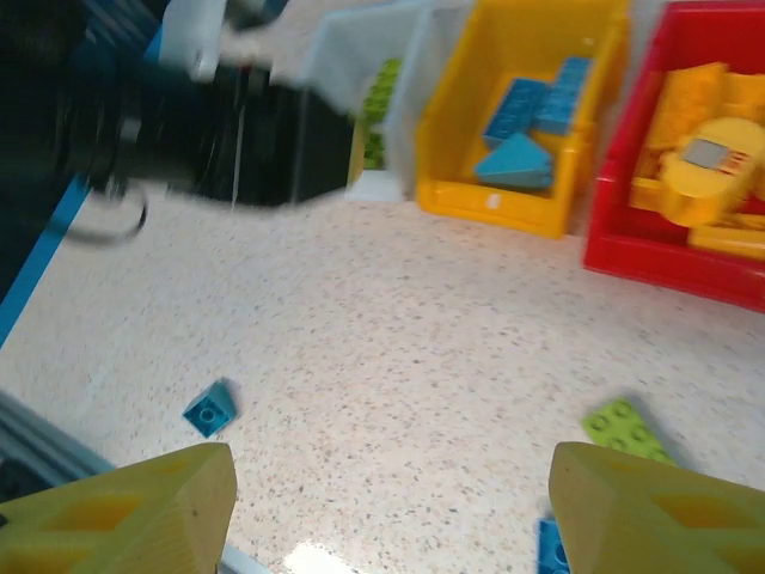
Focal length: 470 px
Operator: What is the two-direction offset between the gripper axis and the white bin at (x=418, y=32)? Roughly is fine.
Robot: 0.03 metres right, then 0.09 metres up
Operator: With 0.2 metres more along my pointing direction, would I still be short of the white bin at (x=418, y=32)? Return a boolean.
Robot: true
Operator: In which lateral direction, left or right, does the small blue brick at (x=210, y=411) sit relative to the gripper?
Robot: left
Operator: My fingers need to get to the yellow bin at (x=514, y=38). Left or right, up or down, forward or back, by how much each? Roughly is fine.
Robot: 0.11 metres right, then 0.09 metres up, then 0.38 metres forward
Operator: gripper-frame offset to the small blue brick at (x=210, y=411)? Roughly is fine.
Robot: 0.16 metres left, then 0.21 metres down, then 0.25 metres forward
